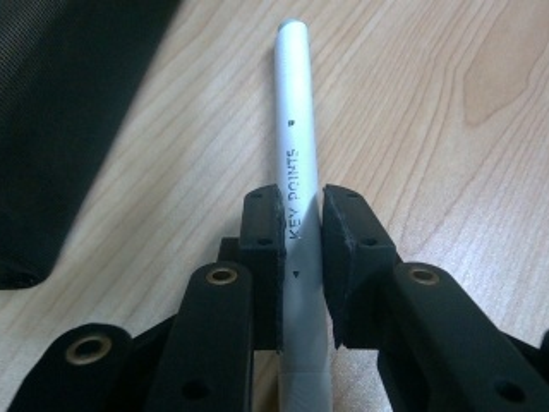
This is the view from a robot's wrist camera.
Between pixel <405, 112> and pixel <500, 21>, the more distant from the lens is pixel <500, 21>.
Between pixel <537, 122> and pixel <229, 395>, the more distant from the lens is pixel <537, 122>.
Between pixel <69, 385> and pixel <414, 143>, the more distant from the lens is pixel <414, 143>.
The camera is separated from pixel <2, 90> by 0.076 meters.
